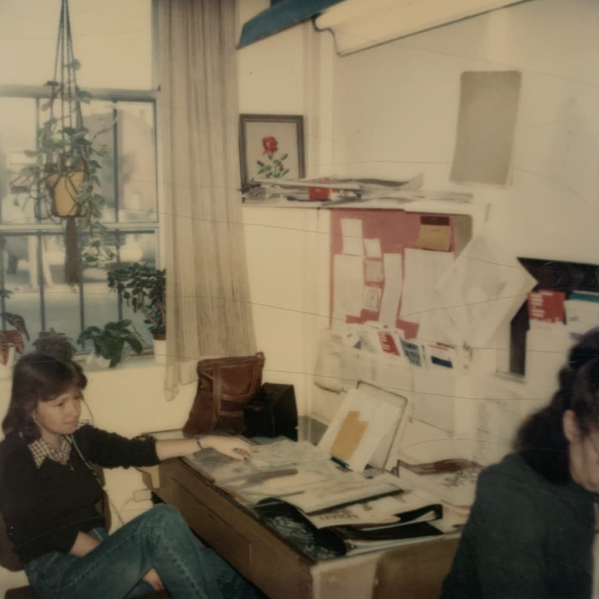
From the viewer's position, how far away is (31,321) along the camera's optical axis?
204 cm

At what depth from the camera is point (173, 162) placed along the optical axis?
6.81ft

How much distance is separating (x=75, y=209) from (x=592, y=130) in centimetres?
139

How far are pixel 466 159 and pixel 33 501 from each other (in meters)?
1.43

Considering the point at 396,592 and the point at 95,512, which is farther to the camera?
the point at 95,512

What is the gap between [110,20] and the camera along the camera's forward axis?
1896mm

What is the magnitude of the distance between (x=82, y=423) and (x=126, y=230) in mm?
614

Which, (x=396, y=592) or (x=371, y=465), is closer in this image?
(x=396, y=592)

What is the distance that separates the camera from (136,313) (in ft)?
7.13

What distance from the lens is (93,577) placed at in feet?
5.98

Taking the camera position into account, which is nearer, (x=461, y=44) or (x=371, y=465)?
(x=461, y=44)

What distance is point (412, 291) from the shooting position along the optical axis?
1.89 m

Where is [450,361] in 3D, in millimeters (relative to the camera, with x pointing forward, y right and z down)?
(1781, 389, 161)

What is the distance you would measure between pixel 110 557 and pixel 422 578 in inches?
32.2

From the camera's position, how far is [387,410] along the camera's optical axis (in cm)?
198

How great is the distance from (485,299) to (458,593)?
2.17ft

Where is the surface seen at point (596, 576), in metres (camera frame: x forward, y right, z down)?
(1.40, 0.60, 0.56)

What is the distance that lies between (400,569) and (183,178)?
1.25m

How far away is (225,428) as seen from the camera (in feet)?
7.66

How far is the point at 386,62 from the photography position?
1844 millimetres

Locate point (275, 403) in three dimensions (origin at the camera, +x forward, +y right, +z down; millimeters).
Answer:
(2268, -78, 341)
